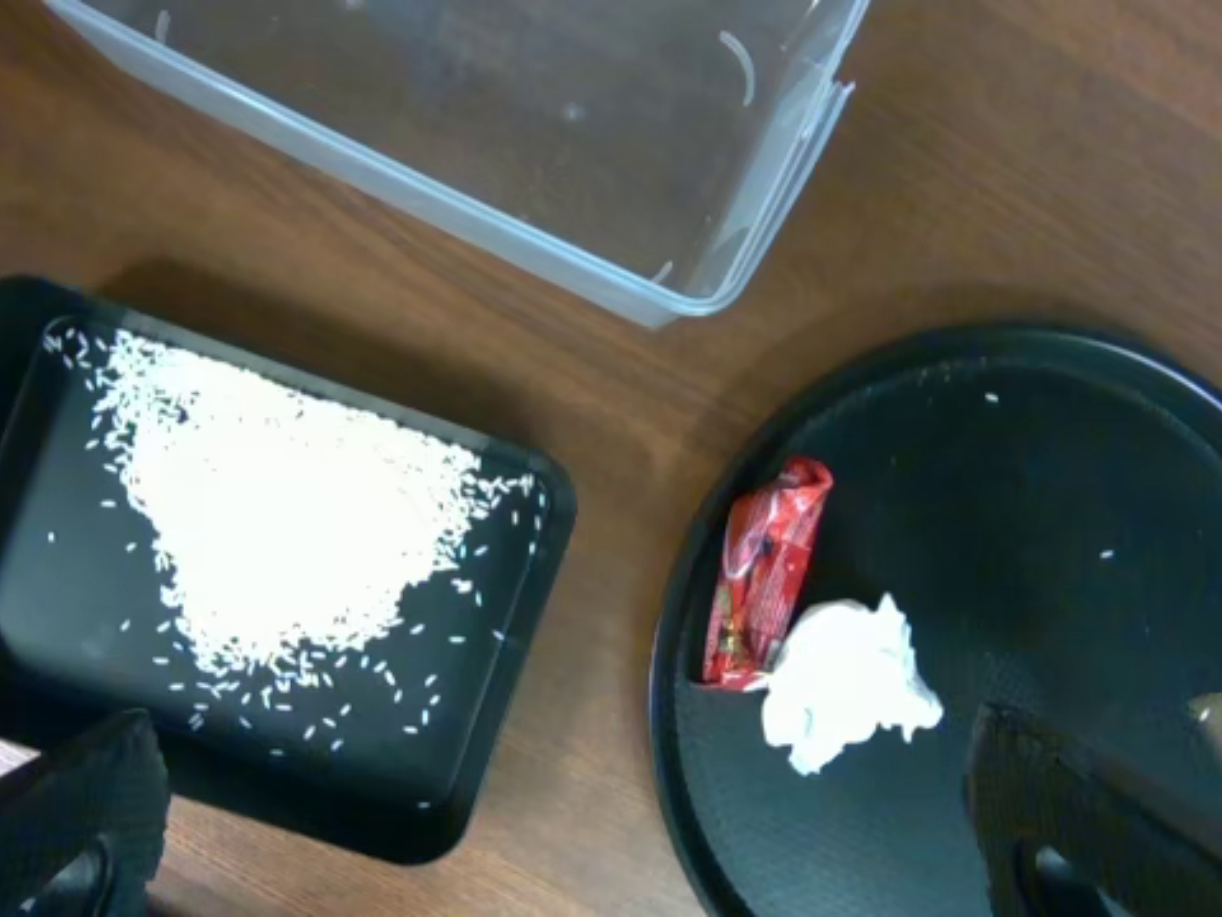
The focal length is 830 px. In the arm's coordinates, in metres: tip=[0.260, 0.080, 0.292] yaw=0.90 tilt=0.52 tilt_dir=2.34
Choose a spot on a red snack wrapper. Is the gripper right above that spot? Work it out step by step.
Red snack wrapper: at (777, 510)
Where the gripper would land: (521, 565)
Offset right in the picture ~ 0.113 m
Offset up in the picture ~ 0.028 m
Picture right, in the arm's axes = (cos(yaw), sin(yaw)) = (cos(0.90), sin(0.90)) = (0.622, 0.783)
Picture up, in the arm's axes = (-sin(yaw), cos(yaw)) = (-0.783, 0.622)
Move = offset right * picture right + offset up * picture up = 0.113 * (0.622, 0.783) + 0.028 * (-0.783, 0.622) = (0.048, 0.106) m
Goal = tip + move = (0.260, 0.080) + (0.048, 0.106) = (0.308, 0.186) m
Length of the move = sqrt(0.048**2 + 0.106**2) = 0.116 m
Lined up (within 0.02 m)? 0.116 >= 0.02, so no
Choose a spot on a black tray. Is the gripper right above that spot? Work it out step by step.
Black tray: at (1024, 447)
Where the gripper would land: (521, 565)
Offset right in the picture ~ 0.252 m
Offset up in the picture ~ 0.061 m
Picture right, in the arm's axes = (cos(yaw), sin(yaw)) = (cos(0.90), sin(0.90)) = (0.622, 0.783)
Picture up, in the arm's axes = (-sin(yaw), cos(yaw)) = (-0.783, 0.622)
Move = offset right * picture right + offset up * picture up = 0.252 * (0.622, 0.783) + 0.061 * (-0.783, 0.622) = (0.109, 0.235) m
Goal = tip + move = (0.260, 0.080) + (0.109, 0.235) = (0.369, 0.315) m
Length of the move = sqrt(0.109**2 + 0.235**2) = 0.259 m
Lined up (within 0.02 m)? 0.259 >= 0.02, so no
